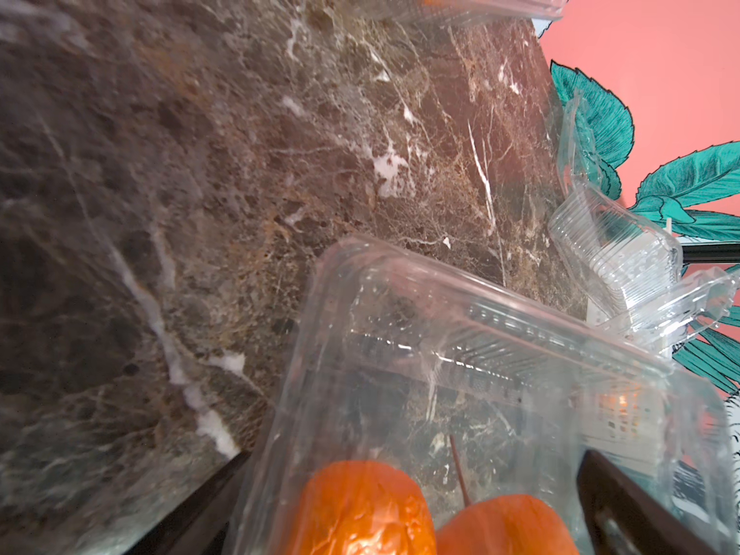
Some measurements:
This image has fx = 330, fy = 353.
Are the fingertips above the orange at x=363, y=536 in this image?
Yes.
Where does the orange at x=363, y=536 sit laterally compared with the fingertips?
Looks like 0.013m to the left.
